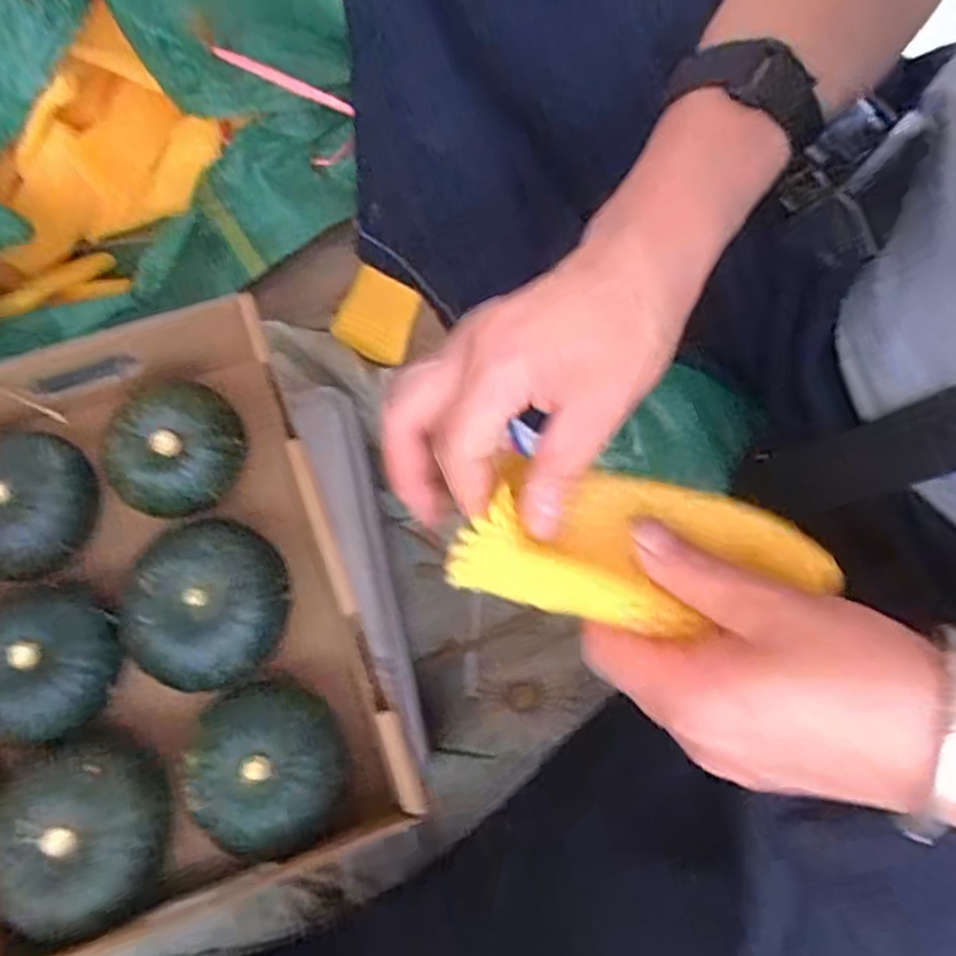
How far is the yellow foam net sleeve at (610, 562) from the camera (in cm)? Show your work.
Edge pixels: (479, 515), (839, 595)
Real span ≈ 14.4 cm
Apparent span = √((839 − 479)² + (595 − 515)²) = 369 px
Focal length ≈ 740 px
Distance = focal length × real span ÷ apparent span = 740 × 14.4 ÷ 369 = 28.9 cm
